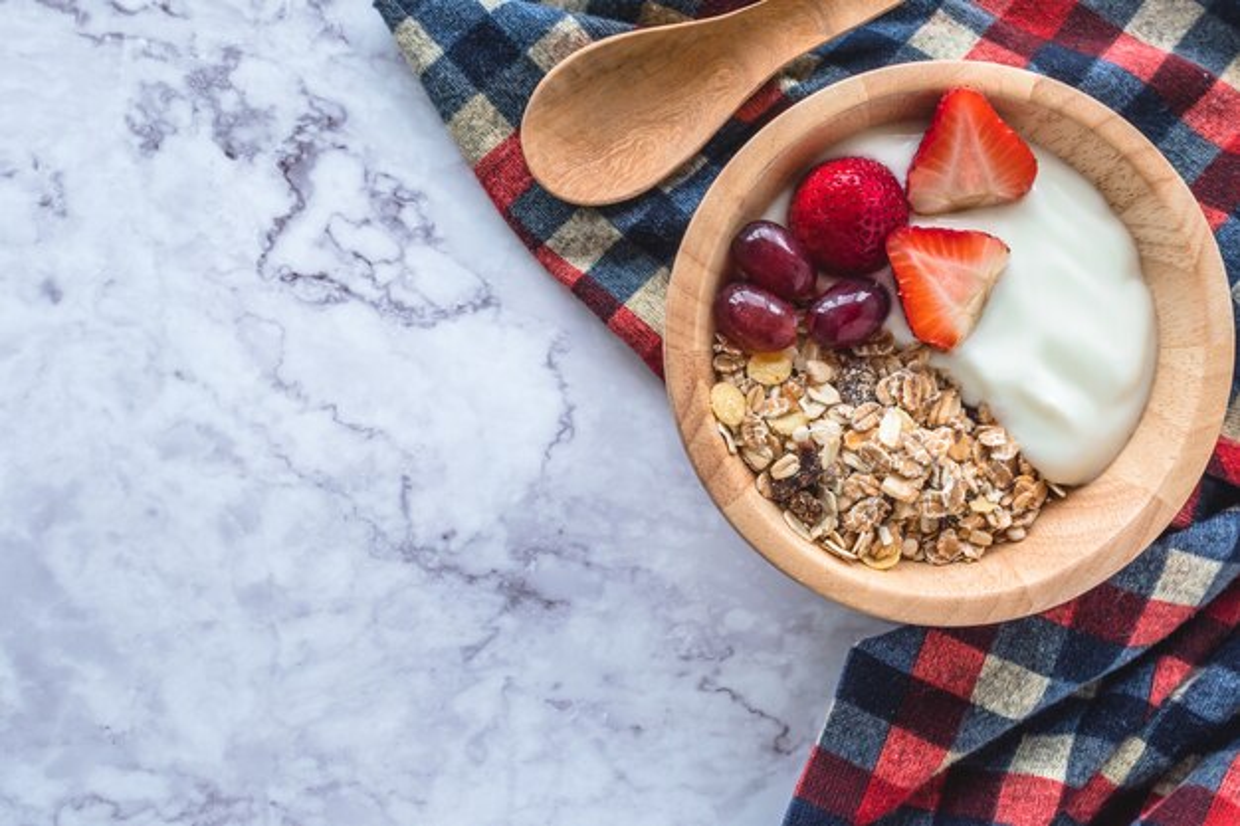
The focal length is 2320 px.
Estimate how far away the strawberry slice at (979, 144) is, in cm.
59.6
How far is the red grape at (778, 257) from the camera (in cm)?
59.8
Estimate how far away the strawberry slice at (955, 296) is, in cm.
59.3
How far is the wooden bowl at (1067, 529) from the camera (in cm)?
59.6
